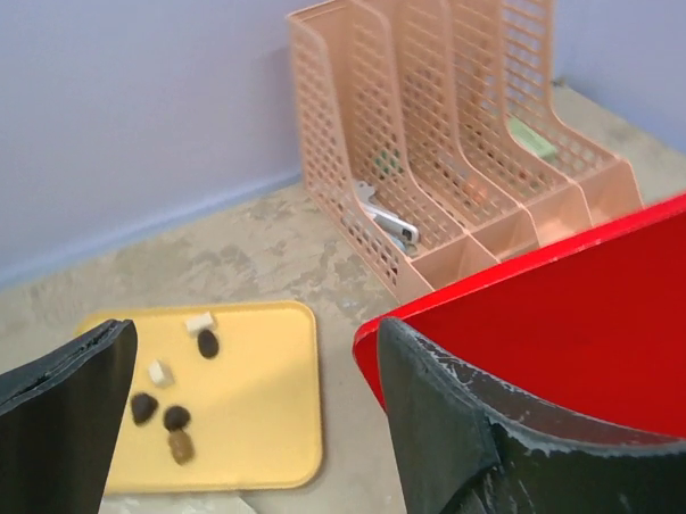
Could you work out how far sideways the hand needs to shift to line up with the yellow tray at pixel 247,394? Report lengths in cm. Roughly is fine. 3 left
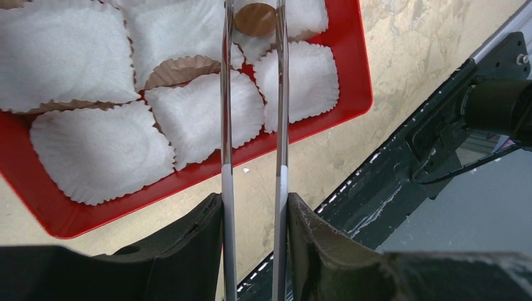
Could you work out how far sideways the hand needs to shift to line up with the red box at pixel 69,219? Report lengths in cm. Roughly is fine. 13 left
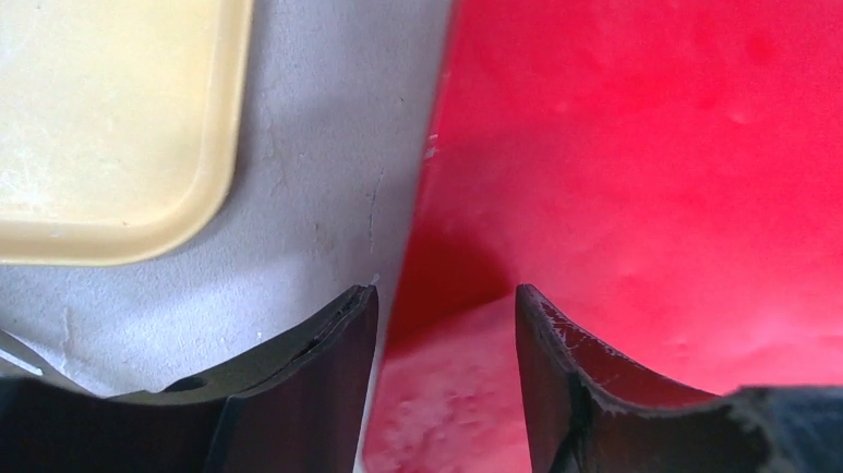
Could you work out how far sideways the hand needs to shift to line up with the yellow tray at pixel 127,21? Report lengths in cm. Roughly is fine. 10 left
